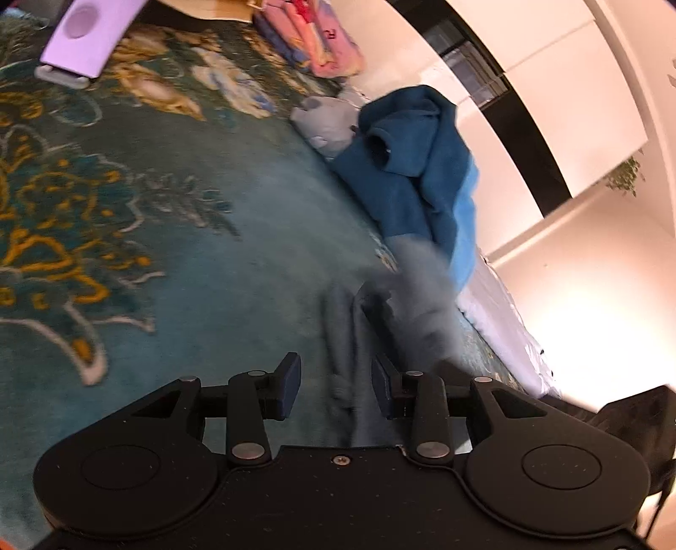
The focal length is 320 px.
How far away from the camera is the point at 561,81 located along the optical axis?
4.378 feet

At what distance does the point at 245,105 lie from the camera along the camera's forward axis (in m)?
0.422

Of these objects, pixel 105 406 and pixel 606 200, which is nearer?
pixel 105 406

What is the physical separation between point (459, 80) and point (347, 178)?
62.22 inches

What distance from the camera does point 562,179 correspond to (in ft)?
5.659

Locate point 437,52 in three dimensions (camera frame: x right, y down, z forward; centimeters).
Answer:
(54.8, -132.9, 140.8)

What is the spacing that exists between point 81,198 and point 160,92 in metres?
0.212

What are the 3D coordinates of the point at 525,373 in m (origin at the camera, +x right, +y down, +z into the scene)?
(0.571, 0.285, 0.839)

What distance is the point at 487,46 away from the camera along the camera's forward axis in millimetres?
1329

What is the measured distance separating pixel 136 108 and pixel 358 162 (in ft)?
1.135

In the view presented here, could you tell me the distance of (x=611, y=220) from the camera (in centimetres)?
252.4

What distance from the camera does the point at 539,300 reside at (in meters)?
2.819

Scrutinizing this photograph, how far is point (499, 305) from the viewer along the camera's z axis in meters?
0.982

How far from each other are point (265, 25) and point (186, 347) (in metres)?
1.055

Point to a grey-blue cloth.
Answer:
(359, 338)

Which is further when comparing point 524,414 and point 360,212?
point 360,212

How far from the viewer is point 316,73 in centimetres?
88.7

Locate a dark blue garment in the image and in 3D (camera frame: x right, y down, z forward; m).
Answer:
[405, 178], at (0.109, -0.183, 0.528)

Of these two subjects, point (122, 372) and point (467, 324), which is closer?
point (122, 372)
